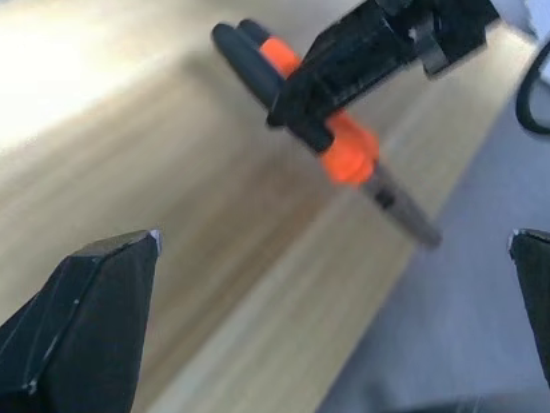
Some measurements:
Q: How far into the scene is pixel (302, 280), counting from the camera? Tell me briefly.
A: Estimated at 0.274 meters.
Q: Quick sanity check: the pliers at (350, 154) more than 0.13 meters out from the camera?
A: Yep
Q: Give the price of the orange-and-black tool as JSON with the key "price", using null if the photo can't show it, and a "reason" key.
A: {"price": null, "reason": "The price can't be told from the photo."}
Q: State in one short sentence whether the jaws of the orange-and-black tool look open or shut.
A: The tool's jaws look shut.
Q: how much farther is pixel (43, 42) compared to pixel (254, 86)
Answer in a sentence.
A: Pixel (43, 42) is 0.044 meters farther back.
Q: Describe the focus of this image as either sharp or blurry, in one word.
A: Blurry
